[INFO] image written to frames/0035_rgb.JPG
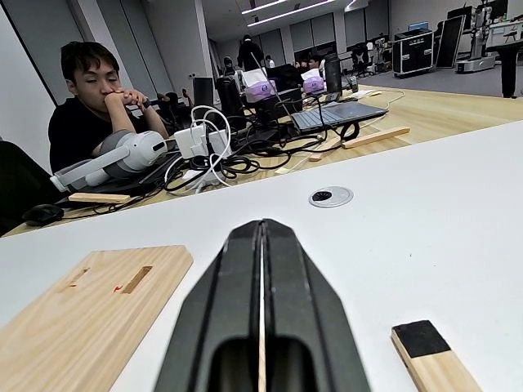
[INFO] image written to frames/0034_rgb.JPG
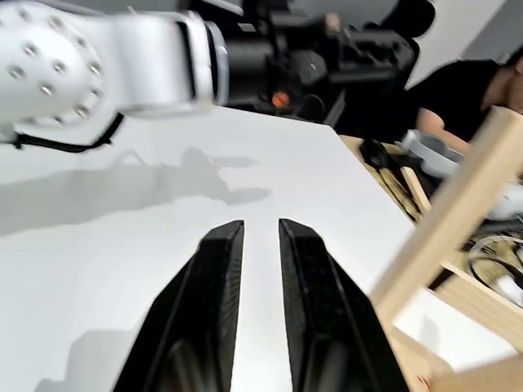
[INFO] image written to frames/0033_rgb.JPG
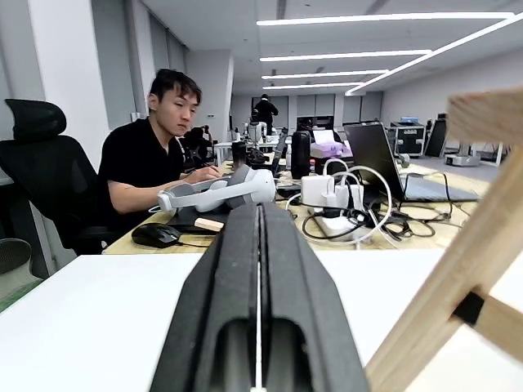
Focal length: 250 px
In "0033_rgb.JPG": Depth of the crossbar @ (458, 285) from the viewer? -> about 0.119 m
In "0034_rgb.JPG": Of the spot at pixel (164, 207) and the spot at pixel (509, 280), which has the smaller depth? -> the spot at pixel (164, 207)
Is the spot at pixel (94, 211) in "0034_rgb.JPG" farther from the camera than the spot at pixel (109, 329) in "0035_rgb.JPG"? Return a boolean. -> true
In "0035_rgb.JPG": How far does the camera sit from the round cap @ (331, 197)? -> about 0.326 m
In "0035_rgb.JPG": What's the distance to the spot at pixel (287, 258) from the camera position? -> about 0.073 m
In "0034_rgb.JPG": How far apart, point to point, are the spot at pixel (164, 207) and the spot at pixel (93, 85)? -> about 0.171 m
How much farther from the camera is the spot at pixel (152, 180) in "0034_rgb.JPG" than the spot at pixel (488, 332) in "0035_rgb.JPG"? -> 0.180 m
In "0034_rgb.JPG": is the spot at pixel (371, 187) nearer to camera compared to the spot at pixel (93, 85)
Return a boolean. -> false
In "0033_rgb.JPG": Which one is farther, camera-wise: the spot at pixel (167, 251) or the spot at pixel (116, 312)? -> the spot at pixel (167, 251)
